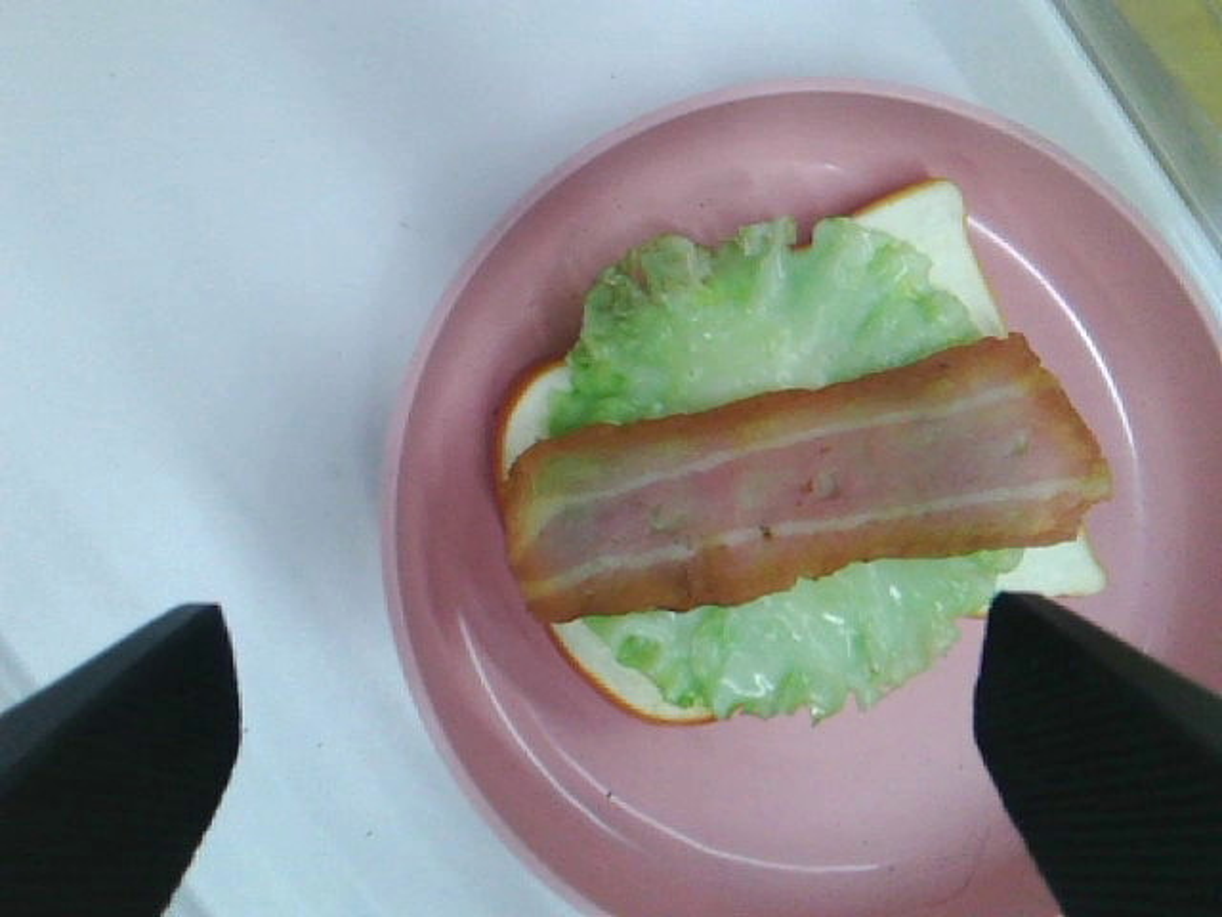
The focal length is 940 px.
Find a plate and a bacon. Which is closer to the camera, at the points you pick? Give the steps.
Plate: at (860, 812), depth ~ 24.2 cm
Bacon: at (951, 453), depth ~ 22.0 cm
Comparison: 22.0 < 24.2
Closer: bacon
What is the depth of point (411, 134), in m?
0.24
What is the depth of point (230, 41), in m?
0.24
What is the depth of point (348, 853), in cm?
23.8
